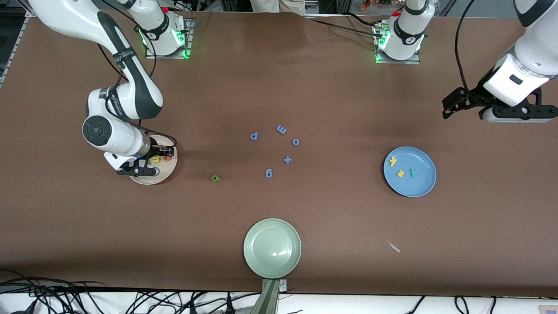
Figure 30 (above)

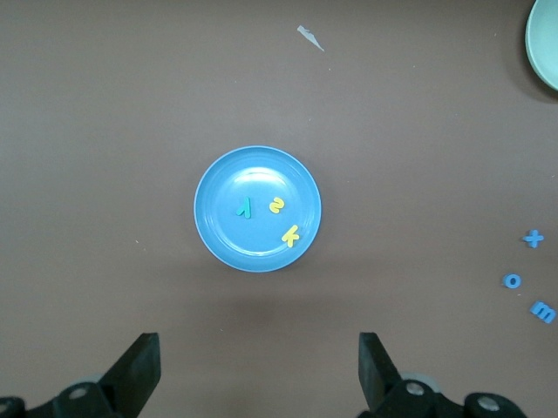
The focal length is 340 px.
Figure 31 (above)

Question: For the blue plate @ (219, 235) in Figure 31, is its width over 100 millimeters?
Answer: Yes.

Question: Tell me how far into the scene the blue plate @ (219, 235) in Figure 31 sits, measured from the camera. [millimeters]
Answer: 543 millimeters.

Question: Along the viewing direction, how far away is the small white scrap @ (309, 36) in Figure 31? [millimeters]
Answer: 533 millimeters.

